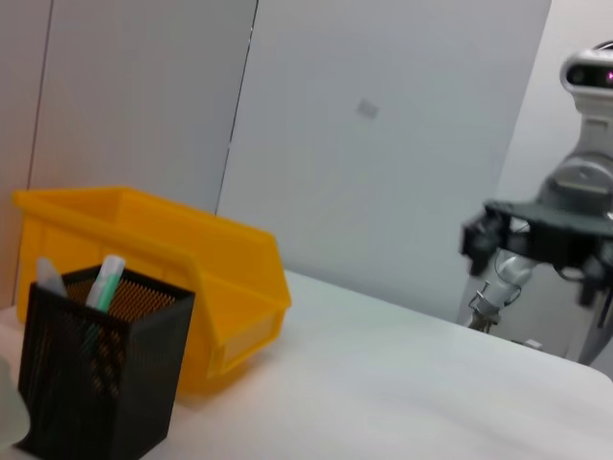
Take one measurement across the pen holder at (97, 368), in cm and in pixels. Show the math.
True span ≈ 9.7 cm
Opposite edges: (22, 357), (178, 377)
Apparent span = √((178 − 22)² + (377 − 357)²) = 157 px
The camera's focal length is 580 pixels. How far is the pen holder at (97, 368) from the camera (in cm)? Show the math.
Depth = focal length × true span / apparent span = 580 × 9.7 / 157 = 35.8 cm
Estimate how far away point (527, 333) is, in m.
2.354
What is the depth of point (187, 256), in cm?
43.4
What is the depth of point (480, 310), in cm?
207.4
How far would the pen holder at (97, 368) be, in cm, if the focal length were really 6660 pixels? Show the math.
Depth = focal length × true span / apparent span = 6660 × 9.7 / 157 = 411.5 cm
